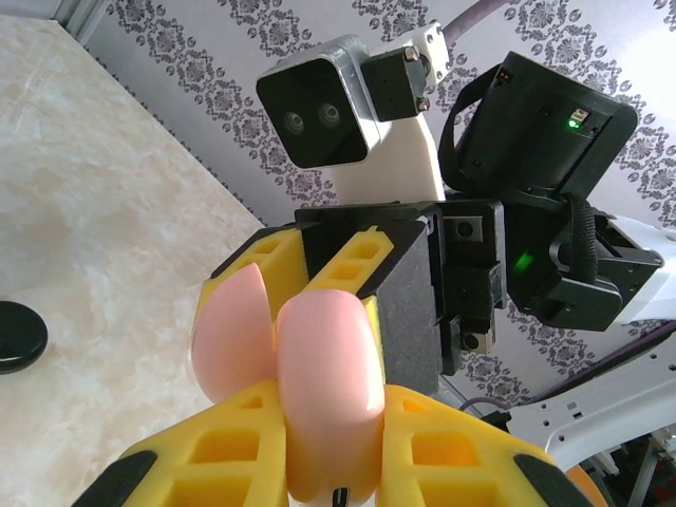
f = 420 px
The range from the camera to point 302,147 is 0.172 metres.
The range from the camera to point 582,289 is 0.220 metres.
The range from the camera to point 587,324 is 0.235 metres.
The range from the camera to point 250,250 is 0.164 metres.
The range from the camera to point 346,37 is 0.151 metres.
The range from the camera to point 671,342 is 0.381 metres.
